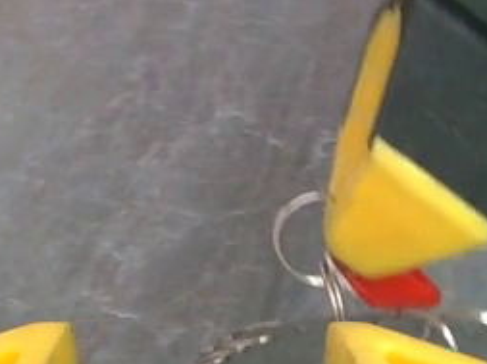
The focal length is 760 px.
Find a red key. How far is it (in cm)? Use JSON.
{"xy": [391, 287], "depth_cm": 19.2}
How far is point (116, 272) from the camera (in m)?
0.426
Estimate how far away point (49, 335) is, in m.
0.085
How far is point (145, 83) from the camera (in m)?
0.532
